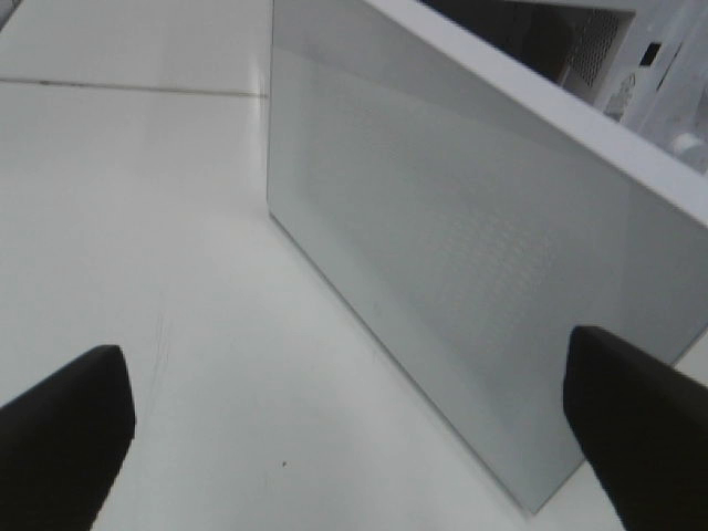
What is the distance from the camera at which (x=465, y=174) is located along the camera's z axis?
28.0 cm

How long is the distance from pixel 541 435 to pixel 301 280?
24.6 cm

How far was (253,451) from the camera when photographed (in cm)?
38.0

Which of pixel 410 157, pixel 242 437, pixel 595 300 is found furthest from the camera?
pixel 242 437

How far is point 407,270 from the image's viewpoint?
36.3 centimetres

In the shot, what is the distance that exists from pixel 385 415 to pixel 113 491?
18.8 centimetres

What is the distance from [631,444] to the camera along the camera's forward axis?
0.099 meters

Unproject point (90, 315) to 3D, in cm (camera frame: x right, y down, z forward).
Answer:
(-21.4, 6.1, 45.0)

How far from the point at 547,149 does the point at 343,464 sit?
0.843ft

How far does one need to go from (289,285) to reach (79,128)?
336mm

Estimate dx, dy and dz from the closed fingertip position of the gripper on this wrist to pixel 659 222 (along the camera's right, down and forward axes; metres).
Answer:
(0.113, -0.038, 0.082)

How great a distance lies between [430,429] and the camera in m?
0.400

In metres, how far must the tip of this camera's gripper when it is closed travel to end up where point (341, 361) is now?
0.320

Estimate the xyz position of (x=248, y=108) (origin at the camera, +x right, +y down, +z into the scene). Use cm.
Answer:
(-12.9, -16.4, 67.9)

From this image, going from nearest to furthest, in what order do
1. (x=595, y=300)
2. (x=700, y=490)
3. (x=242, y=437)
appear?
(x=700, y=490)
(x=595, y=300)
(x=242, y=437)

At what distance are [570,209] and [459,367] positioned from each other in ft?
0.517

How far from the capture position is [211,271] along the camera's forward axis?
19.30 inches

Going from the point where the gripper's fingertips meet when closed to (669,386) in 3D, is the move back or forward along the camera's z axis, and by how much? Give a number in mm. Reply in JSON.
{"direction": "back", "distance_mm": 29}

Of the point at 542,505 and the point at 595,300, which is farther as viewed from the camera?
the point at 542,505

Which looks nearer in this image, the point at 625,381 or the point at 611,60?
the point at 625,381

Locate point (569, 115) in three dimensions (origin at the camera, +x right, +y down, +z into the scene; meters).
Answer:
(0.090, -0.052, 0.229)

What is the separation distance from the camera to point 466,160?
0.276 metres

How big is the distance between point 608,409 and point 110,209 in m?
0.523

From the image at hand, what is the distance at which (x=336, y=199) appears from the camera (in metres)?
0.409

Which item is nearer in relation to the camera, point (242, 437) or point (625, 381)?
point (625, 381)

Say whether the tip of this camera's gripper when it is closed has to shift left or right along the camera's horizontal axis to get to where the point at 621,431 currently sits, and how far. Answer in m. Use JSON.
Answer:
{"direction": "right", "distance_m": 0.049}

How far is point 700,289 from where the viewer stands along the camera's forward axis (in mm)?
200
